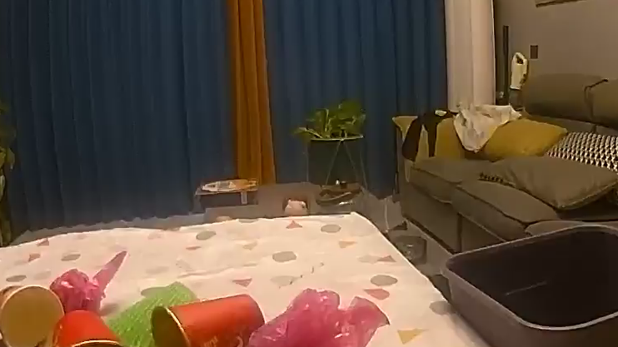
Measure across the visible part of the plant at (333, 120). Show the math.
Physical span: about 21.1 cm
Endpoints: (305, 124), (365, 116)
Span in the image = sqrt((365 - 305)^2 + (124 - 116)^2) = 61 px
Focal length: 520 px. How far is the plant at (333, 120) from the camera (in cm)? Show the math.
Distance = focal length * physical span / span in the image = 520 * 21.1 / 61 = 179.9 cm
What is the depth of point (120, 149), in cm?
337.3
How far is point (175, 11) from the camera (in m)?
3.176
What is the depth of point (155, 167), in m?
3.453
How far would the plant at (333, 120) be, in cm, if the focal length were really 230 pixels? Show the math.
Distance = focal length * physical span / span in the image = 230 * 21.1 / 61 = 79.6 cm
